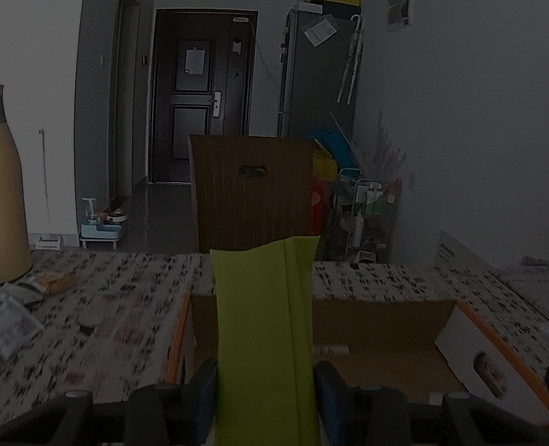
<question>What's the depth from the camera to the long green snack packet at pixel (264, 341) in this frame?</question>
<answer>about 0.13 metres</answer>
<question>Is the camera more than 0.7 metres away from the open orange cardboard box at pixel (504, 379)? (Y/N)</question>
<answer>N</answer>
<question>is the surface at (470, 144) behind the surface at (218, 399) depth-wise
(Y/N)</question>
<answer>Y</answer>
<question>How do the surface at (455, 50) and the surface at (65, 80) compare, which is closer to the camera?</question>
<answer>the surface at (455, 50)</answer>
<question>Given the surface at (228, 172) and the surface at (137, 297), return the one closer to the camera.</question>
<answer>the surface at (137, 297)</answer>
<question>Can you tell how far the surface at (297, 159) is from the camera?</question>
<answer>about 1.29 metres</answer>
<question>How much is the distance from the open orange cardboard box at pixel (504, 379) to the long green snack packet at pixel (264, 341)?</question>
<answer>about 0.34 metres</answer>
